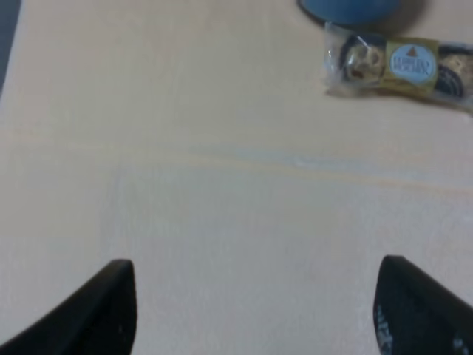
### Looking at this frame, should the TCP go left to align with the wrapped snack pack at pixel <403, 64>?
Nope

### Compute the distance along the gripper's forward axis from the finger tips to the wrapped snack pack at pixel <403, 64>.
The wrapped snack pack at pixel <403, 64> is 20.6 cm ahead.

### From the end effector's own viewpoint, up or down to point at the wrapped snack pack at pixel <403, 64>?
Up.

